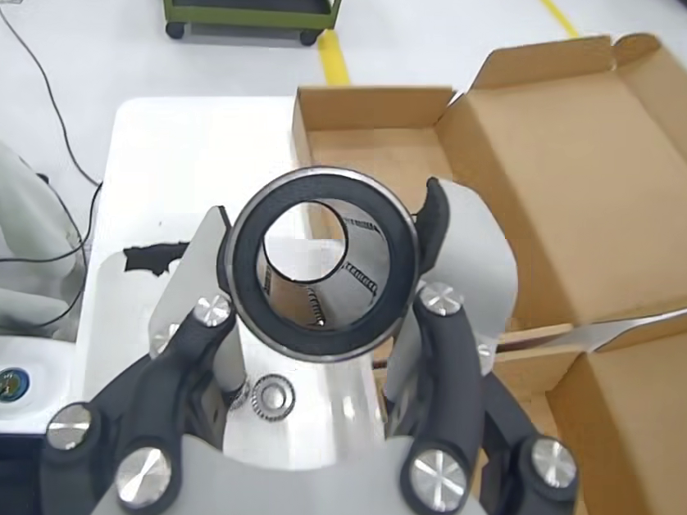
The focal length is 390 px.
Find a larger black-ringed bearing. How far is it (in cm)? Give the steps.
Position in the image: (316, 182)
Opposite edges: (320, 166), (320, 361)
Size in pixels = 361 - 166 = 195 px
Real size ≈ 5.0 cm
Distance = focal length * real size / size in pixels = 390 * 5.0 / 195 = 10.0 cm
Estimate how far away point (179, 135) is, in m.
0.493
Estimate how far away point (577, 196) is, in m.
0.400
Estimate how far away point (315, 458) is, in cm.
32.1
